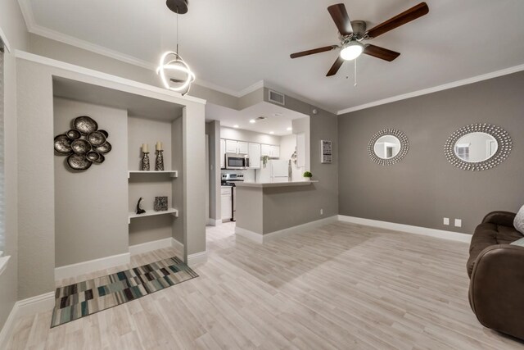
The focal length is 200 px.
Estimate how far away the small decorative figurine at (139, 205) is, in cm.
301.4
